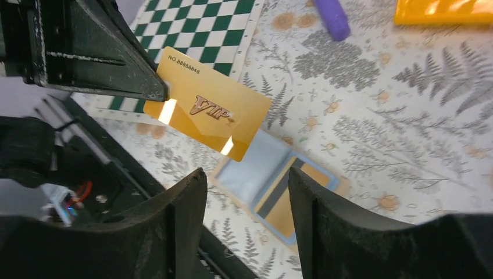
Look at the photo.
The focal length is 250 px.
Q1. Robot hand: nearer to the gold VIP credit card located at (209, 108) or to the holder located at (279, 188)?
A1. The gold VIP credit card.

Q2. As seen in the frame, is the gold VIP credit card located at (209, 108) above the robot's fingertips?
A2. Yes.

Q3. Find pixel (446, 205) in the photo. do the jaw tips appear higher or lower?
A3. Higher.

